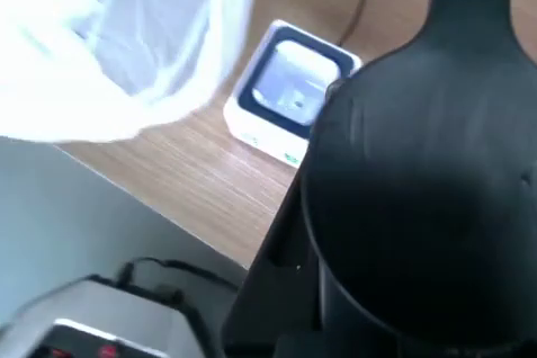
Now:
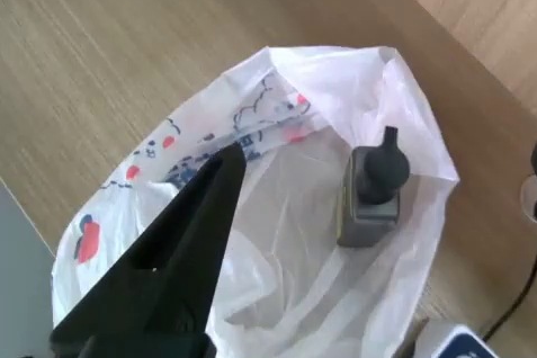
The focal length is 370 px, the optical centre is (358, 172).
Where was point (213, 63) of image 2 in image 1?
out of view
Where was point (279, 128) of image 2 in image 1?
out of view
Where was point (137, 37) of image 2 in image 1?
out of view
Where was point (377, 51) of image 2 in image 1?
out of view
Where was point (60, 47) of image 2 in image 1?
out of view
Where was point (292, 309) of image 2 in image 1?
[164, 75]
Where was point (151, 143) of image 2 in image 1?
out of view
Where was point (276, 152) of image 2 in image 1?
out of view
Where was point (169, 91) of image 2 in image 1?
out of view
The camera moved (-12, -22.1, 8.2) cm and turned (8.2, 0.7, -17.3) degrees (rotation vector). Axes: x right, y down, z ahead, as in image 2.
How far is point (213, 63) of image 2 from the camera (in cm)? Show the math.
In image 1: out of view, so can't triangulate
Depth by eye ≈ 38.6 cm
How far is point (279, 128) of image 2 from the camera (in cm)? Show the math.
In image 1: out of view, so can't triangulate
Depth by eye ≈ 36.7 cm
